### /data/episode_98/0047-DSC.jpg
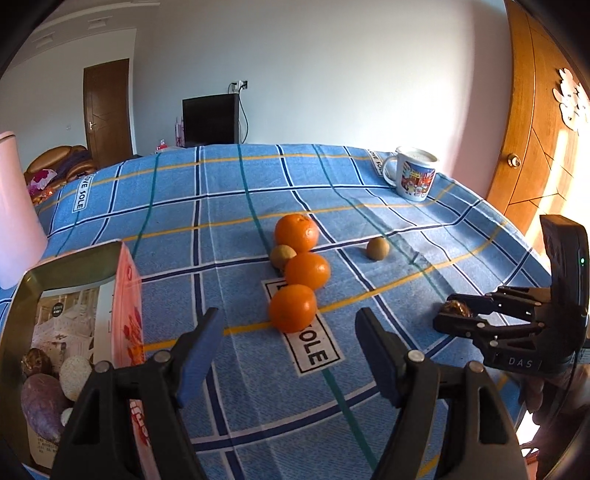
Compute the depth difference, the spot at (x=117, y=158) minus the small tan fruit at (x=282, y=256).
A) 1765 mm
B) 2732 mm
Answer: B
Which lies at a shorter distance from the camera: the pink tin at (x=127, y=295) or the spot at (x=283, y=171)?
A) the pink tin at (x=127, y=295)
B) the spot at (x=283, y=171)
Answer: A
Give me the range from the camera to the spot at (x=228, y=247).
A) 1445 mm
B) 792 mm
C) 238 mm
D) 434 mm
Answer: C
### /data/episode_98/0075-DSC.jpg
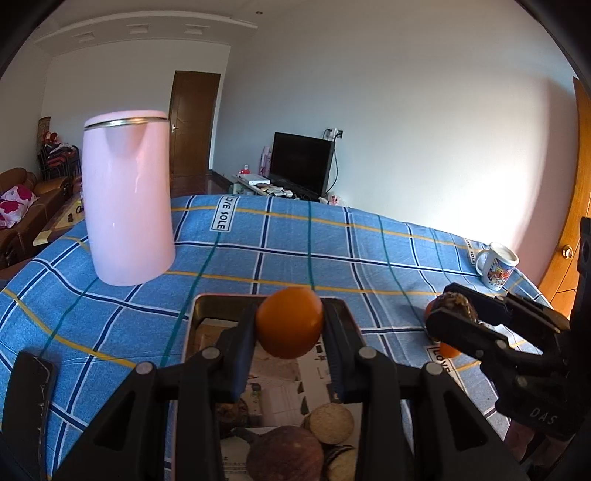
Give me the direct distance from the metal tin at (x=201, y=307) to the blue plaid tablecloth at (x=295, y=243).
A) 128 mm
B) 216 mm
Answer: B
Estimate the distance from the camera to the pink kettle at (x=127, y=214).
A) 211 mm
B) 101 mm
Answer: A
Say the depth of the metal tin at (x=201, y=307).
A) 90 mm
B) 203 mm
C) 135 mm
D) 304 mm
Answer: B
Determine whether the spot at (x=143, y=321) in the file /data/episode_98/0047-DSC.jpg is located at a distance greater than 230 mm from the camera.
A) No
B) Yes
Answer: A
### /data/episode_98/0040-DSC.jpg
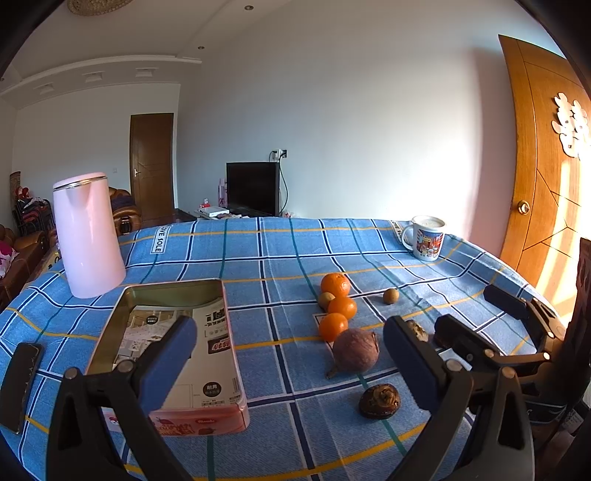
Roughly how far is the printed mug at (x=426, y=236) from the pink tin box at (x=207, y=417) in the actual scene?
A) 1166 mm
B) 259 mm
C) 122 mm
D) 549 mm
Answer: D
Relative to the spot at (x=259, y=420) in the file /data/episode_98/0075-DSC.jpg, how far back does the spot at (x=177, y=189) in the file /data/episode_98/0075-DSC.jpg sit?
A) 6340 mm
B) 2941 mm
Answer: B
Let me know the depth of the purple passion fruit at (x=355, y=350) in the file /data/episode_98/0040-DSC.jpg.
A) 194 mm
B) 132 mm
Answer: A
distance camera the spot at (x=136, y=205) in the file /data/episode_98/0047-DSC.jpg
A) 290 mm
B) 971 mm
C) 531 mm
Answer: A
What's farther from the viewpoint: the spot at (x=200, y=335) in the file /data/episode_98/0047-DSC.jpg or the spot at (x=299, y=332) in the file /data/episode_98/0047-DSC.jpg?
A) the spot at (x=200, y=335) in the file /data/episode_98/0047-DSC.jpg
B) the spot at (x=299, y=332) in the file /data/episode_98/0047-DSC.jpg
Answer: B
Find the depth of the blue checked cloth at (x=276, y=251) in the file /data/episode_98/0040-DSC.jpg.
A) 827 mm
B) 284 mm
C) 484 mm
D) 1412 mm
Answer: C
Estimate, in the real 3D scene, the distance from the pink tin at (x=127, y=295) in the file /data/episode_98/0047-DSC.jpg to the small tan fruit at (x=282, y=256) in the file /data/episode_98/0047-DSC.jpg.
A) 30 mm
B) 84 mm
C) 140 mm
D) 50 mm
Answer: C
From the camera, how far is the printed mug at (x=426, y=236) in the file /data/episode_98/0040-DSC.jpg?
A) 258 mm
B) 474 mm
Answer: B
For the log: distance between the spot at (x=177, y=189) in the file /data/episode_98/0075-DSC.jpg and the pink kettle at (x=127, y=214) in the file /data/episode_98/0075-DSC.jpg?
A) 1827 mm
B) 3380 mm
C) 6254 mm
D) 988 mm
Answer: B
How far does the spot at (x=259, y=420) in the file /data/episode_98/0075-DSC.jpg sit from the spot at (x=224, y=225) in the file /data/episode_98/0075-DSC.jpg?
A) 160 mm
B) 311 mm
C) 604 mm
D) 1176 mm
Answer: B
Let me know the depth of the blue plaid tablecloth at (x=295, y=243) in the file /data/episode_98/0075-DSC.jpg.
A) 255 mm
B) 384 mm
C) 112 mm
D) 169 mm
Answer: B
